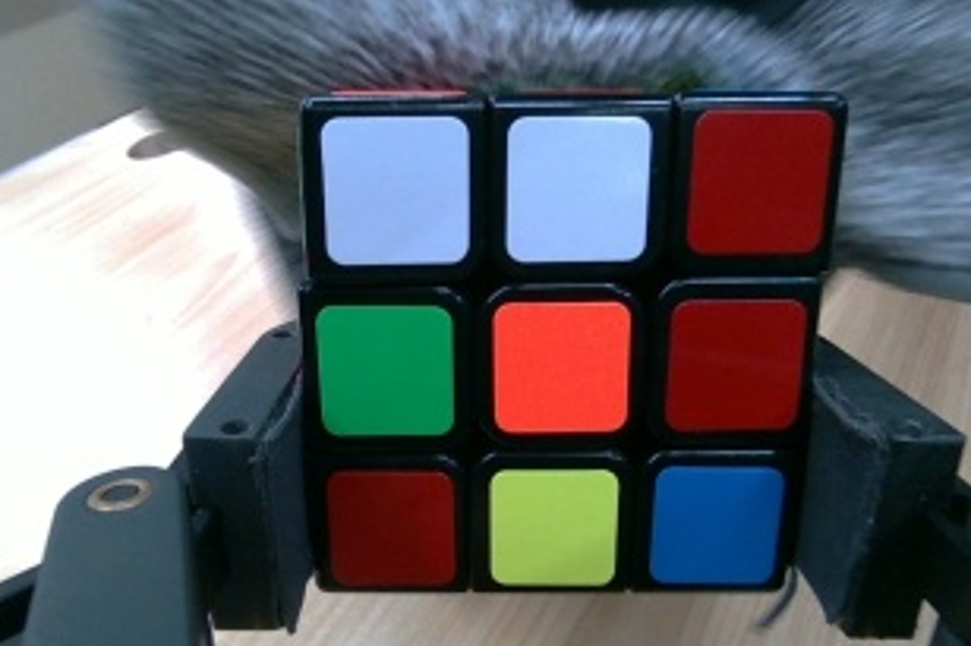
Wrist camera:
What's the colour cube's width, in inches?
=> 2.4in
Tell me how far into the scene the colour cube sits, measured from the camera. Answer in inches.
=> 3.1in
